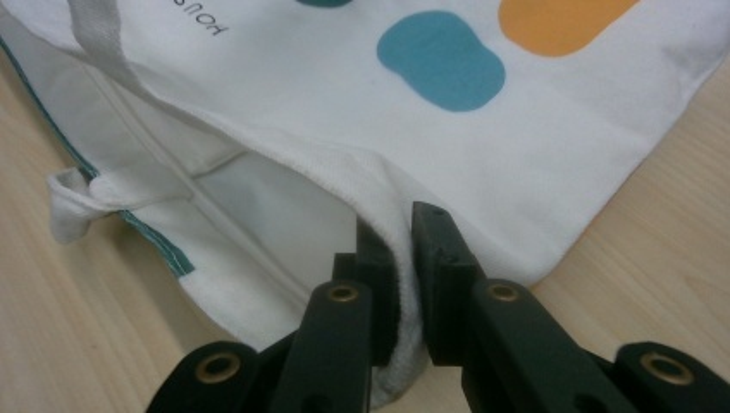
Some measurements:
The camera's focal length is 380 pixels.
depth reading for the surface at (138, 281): 0.150 m
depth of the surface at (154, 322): 0.144 m
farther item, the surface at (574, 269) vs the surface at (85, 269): the surface at (574, 269)
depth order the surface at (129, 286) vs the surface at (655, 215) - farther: the surface at (655, 215)
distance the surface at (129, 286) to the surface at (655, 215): 0.260 m
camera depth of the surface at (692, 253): 0.194 m
